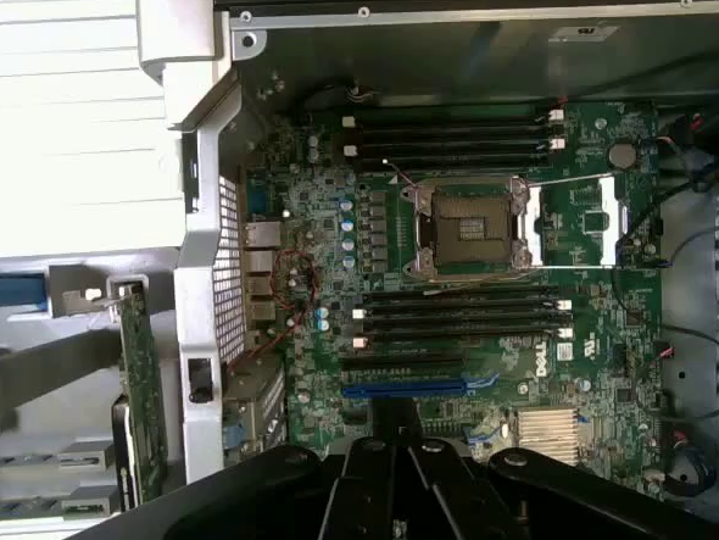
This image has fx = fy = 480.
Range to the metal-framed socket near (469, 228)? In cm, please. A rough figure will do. About 36 cm
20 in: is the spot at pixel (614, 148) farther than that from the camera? No
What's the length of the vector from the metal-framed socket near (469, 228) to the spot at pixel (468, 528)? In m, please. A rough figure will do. About 0.30 m
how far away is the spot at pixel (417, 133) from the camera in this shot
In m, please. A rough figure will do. About 0.36 m
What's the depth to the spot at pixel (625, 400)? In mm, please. About 368 mm
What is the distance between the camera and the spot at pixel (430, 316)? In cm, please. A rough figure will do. About 36 cm
